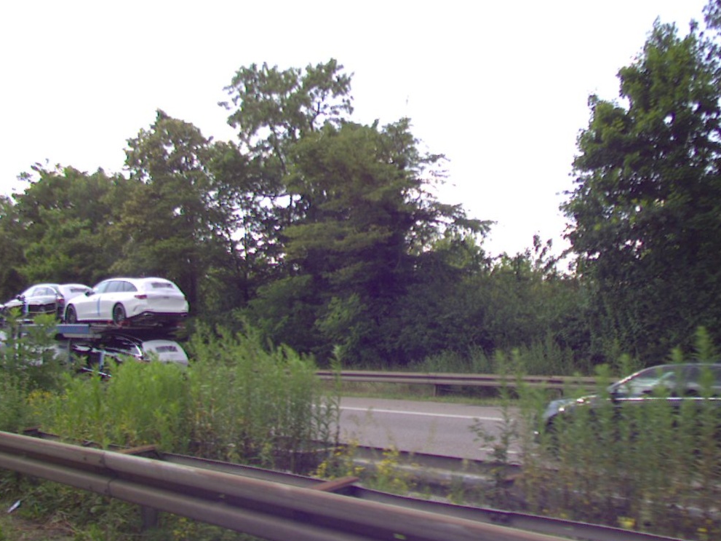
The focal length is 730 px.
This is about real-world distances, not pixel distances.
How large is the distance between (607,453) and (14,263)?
42.6 m

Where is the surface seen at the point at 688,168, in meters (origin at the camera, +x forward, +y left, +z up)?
(18.86, -8.59, 2.57)

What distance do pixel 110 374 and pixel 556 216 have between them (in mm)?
20609

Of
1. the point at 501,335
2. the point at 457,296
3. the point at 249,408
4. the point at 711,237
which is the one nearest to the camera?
the point at 249,408

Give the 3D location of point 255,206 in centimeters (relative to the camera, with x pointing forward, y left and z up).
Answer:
(3256, 460, 270)

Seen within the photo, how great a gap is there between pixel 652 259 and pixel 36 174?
4187 centimetres

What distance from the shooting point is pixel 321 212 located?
33205 millimetres

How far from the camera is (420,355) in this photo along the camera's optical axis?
25.4m

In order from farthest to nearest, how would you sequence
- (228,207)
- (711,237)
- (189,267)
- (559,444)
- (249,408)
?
(189,267), (228,207), (711,237), (559,444), (249,408)

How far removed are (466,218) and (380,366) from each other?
6.22m

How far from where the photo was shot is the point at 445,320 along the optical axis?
23.6 metres

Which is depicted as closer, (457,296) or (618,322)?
(618,322)

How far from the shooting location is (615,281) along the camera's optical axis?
2057 centimetres

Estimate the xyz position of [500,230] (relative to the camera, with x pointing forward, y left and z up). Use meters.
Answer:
(28.31, -5.49, 1.50)

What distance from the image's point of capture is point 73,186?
50.7 meters

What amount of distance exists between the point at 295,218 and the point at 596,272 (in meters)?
16.2

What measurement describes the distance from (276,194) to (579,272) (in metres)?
13.6

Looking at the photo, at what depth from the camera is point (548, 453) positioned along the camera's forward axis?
36.3 feet

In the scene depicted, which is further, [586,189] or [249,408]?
[586,189]

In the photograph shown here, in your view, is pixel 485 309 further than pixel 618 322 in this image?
Yes

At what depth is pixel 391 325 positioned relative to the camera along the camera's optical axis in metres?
26.3

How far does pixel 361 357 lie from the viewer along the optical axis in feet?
86.2

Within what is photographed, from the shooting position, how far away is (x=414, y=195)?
2407 cm
